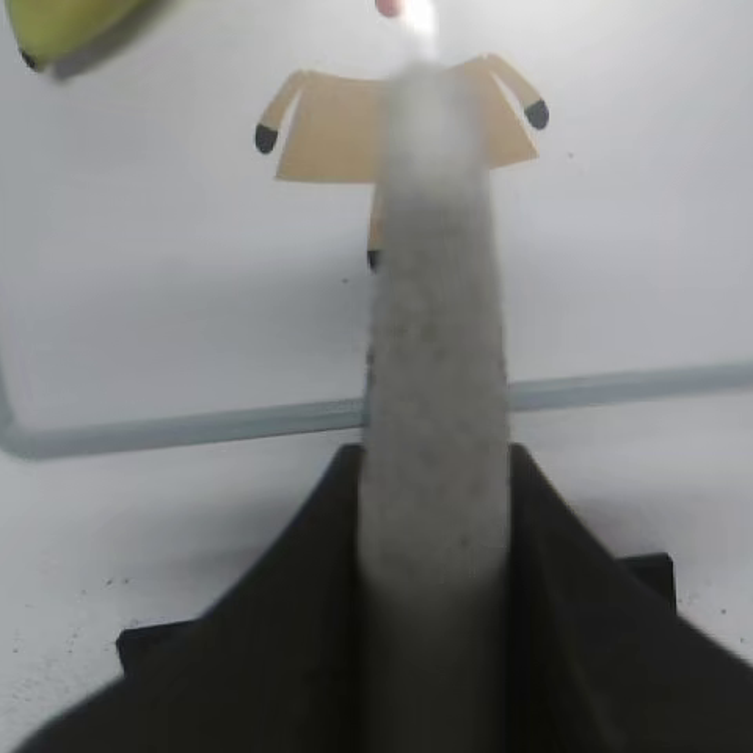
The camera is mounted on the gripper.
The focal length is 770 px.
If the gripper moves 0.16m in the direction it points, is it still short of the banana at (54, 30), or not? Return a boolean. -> false
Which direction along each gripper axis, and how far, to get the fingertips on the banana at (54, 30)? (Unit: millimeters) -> The gripper should go 75mm to the left, 67mm up and 71mm forward.
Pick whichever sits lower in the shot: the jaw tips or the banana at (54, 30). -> In the shot, the jaw tips appear lower than the banana at (54, 30).
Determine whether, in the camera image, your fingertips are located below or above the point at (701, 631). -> In the camera image, the fingertips are above the point at (701, 631).
